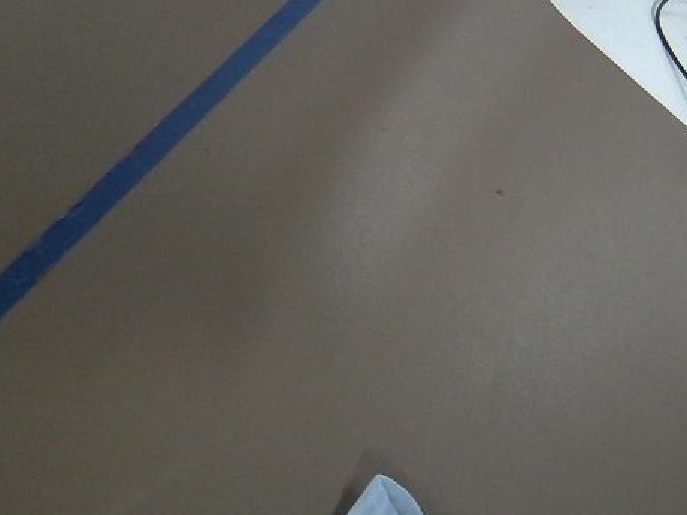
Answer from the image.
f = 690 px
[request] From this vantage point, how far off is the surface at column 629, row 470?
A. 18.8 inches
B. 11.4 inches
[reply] B.
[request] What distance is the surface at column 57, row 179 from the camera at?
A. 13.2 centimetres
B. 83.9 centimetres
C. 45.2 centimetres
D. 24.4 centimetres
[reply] D.
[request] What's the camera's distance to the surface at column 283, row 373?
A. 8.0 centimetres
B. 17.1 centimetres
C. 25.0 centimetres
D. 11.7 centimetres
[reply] C.
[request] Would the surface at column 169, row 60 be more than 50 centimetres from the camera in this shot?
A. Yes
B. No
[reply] B.
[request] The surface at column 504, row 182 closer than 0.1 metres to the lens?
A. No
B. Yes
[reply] A.
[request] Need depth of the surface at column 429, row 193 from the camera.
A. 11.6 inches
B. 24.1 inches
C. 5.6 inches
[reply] A.
